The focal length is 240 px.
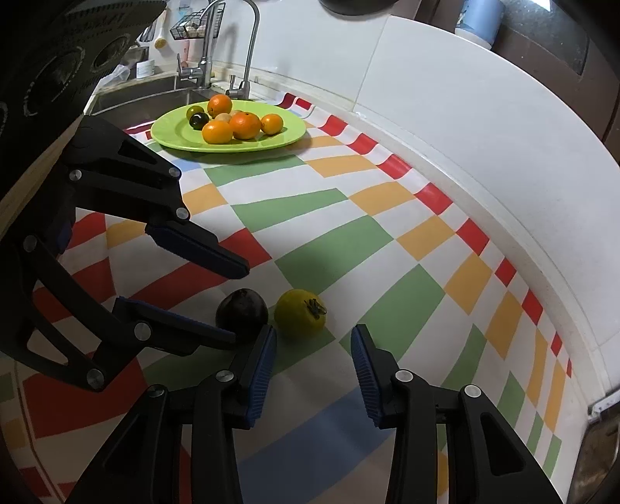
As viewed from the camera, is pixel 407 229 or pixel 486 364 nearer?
pixel 486 364

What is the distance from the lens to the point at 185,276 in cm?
14.1

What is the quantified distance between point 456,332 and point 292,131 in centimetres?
30.1

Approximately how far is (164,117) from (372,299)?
0.367 metres

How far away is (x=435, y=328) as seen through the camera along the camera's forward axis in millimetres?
166

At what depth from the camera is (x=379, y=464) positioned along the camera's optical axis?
9.7 centimetres

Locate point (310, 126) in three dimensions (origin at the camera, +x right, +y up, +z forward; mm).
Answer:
(-6, 241, 360)

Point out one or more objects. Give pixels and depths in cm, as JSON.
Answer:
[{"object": "yellow-green fruit", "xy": [300, 312], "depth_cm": 12.2}]

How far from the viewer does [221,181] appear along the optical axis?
8.18 inches

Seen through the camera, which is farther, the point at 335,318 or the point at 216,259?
the point at 335,318

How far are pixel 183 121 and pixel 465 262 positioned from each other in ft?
1.387

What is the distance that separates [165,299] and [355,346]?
11.5 cm

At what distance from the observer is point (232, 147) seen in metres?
0.220

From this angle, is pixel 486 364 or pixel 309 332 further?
pixel 486 364

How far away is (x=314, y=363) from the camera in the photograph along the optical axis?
0.426 feet

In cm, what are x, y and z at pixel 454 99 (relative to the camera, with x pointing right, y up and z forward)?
(19.0, 22.5, 22.0)

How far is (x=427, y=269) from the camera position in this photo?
8.10 inches

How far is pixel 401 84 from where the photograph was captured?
0.262 m
